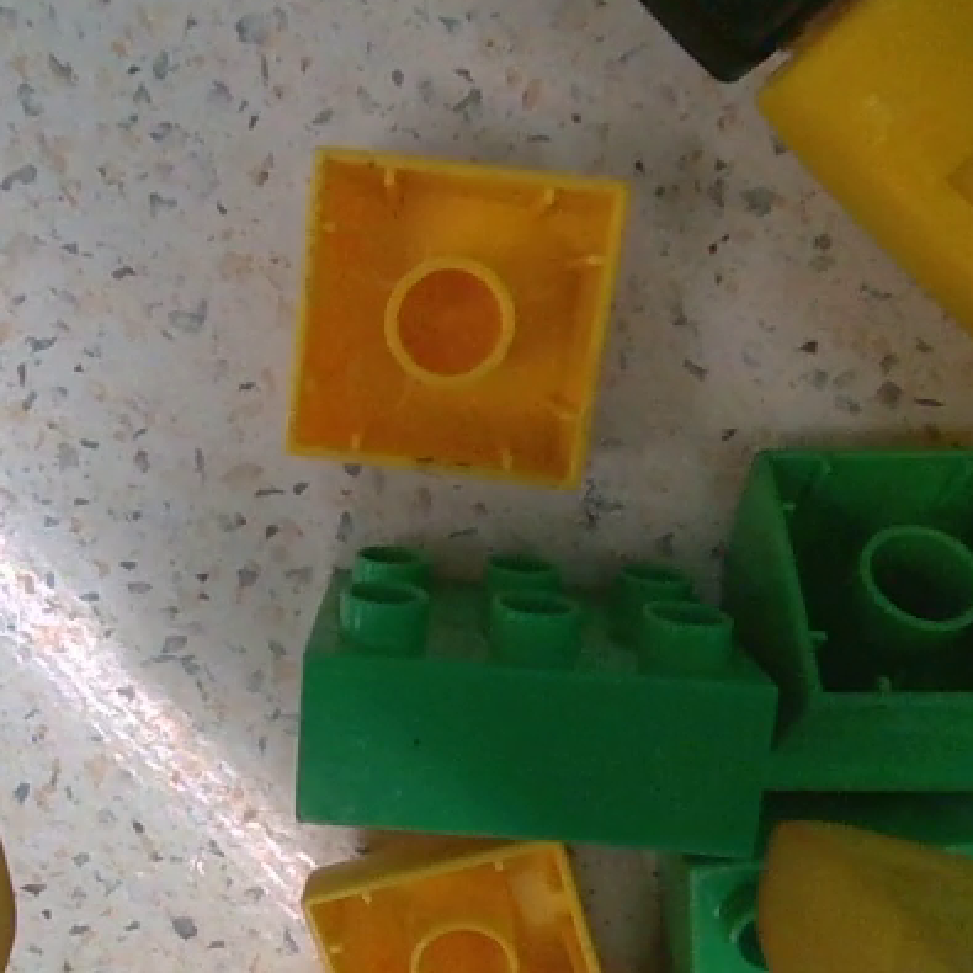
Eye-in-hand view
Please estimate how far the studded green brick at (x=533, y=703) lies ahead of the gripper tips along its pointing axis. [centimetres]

1 cm

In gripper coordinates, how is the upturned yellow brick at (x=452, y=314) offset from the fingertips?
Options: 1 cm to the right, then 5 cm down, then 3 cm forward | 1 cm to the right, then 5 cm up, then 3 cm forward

1 cm to the right, then 5 cm up, then 3 cm forward

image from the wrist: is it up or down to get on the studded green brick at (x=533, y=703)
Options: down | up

up

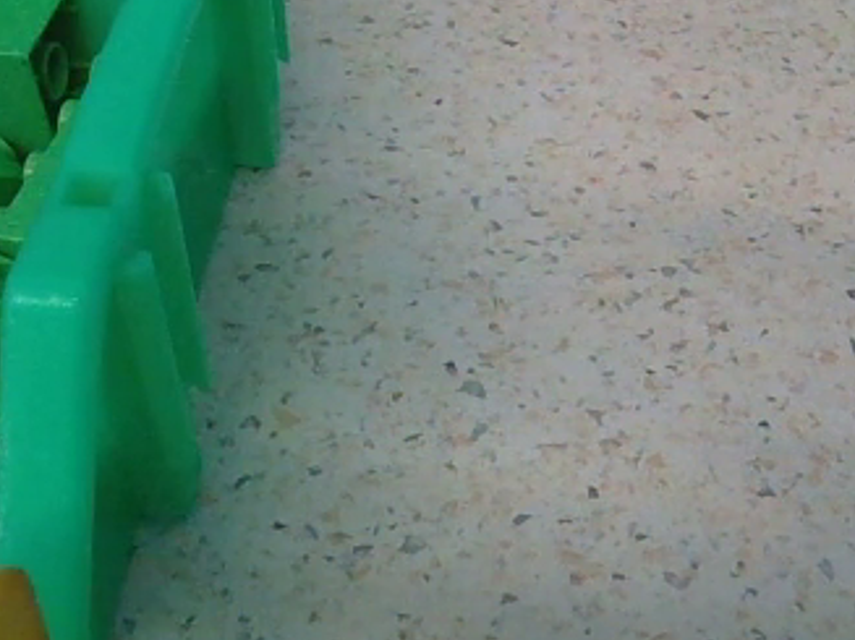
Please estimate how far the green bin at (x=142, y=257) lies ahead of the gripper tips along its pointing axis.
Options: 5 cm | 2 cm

5 cm

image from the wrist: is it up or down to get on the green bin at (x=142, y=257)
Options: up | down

up

